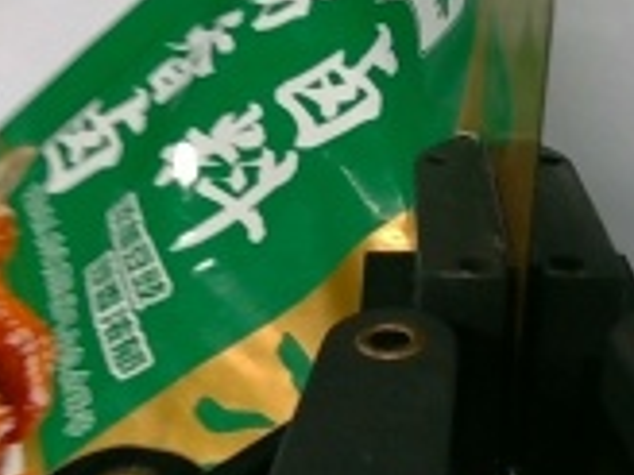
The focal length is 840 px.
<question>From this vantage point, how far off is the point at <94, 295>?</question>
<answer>17.4 centimeters</answer>
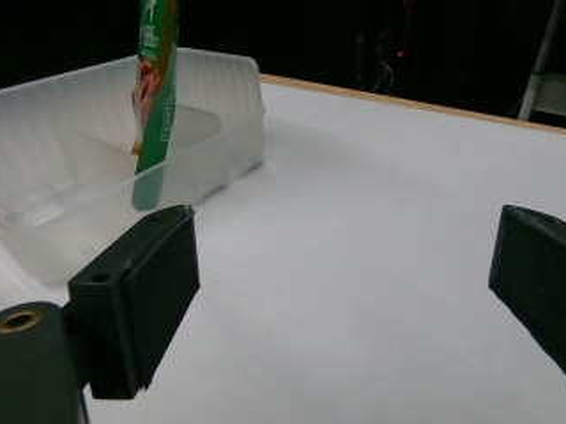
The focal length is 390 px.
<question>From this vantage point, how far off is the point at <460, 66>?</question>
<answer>153.1 centimeters</answer>
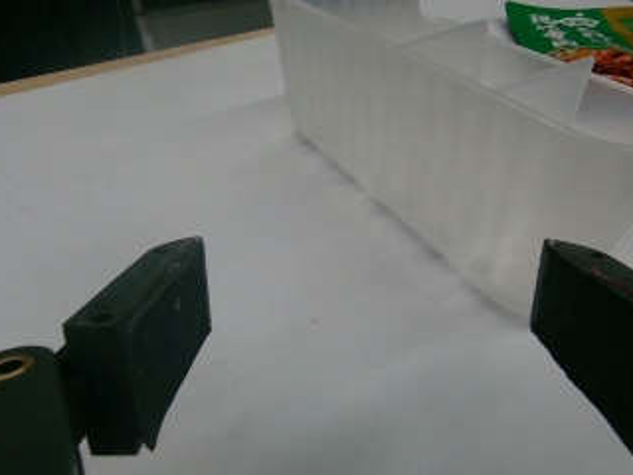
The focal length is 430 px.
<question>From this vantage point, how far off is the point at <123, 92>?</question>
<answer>36.7 centimeters</answer>
